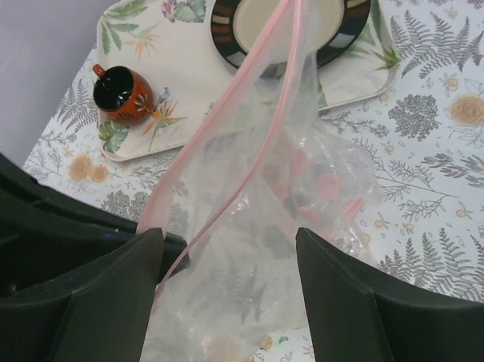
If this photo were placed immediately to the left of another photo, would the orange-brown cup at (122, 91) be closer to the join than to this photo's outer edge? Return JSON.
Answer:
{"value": "no"}
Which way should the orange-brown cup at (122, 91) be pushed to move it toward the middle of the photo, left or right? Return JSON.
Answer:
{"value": "right"}
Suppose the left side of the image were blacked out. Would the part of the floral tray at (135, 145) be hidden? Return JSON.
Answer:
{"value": "yes"}
